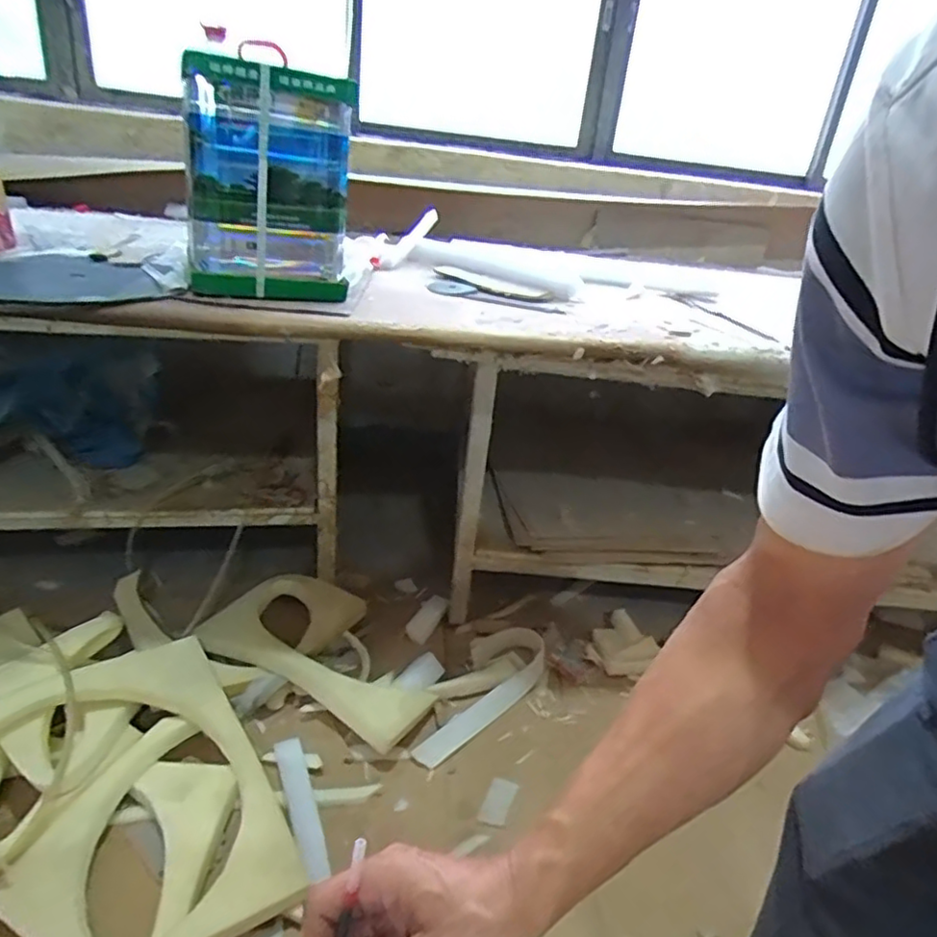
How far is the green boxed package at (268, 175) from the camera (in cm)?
97.5
